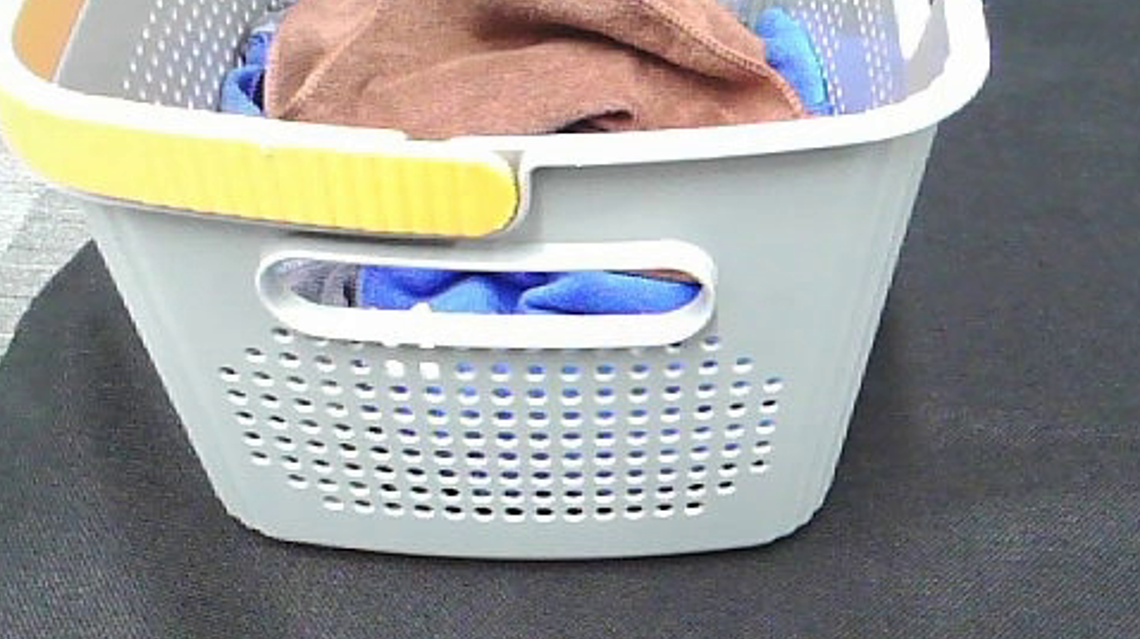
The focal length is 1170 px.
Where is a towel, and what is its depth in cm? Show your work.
Location: (523, 36)
Endpoints: (277, 34), (752, 34)
Span in the image = 752 − 277 = 475 px
Actual span ≈ 19.3 cm
Distance from the camera = focal length × actual span ÷ span in the image = 1170 × 19.3 ÷ 475 = 47.5 cm
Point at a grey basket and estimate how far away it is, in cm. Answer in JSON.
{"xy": [592, 442], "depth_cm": 36.6}
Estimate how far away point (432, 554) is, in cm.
41.8
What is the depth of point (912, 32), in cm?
36.9
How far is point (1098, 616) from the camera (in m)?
0.42
